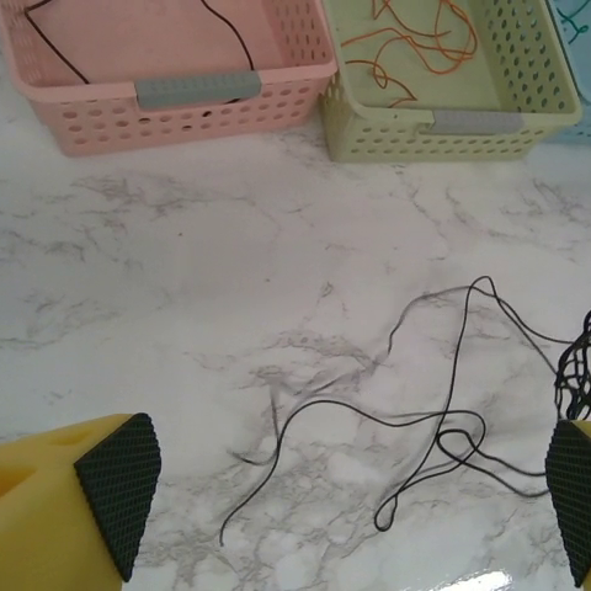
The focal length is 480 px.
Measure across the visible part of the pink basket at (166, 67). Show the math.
True size ≈ 19.6 cm
Edge pixels: (12, 77), (330, 77)
Size in pixels = 330 - 12 = 318 px
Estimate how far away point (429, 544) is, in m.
0.34
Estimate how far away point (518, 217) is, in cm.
45.4
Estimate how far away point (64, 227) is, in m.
0.34
